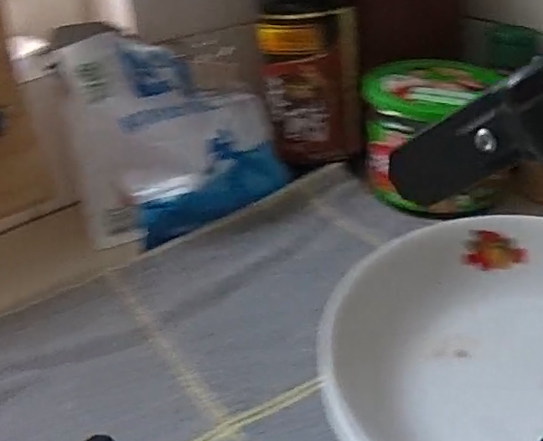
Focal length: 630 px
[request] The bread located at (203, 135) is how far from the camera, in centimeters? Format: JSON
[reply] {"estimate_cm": null}
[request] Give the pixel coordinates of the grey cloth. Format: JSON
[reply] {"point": [84, 369]}
